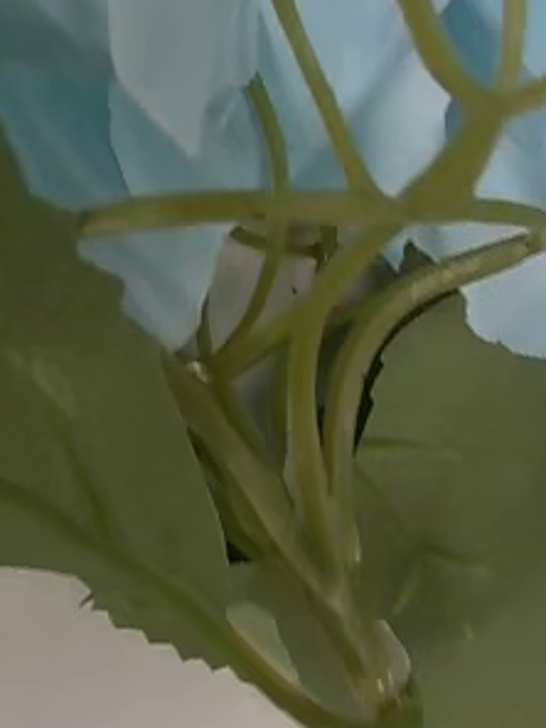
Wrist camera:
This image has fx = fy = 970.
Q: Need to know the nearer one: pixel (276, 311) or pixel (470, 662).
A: Pixel (276, 311).
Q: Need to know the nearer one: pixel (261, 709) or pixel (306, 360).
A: Pixel (306, 360).
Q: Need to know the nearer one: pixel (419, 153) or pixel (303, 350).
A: Pixel (419, 153).
